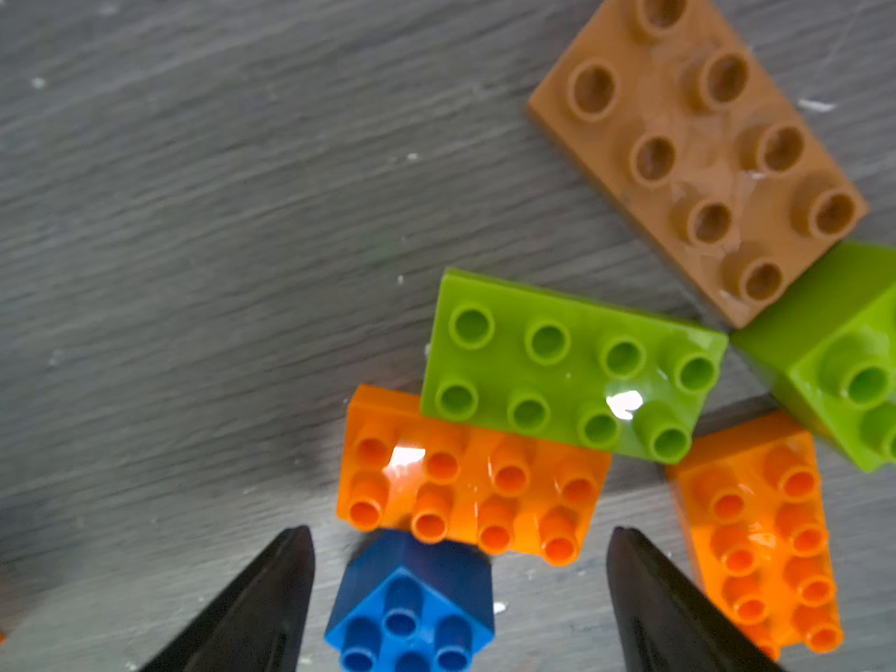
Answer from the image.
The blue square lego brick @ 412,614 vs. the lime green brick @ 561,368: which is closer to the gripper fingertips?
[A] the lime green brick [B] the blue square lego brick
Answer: [B] the blue square lego brick
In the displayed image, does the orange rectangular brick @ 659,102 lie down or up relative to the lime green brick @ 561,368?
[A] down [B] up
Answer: [B] up
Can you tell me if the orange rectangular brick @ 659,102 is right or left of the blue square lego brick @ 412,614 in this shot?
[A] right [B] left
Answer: [A] right
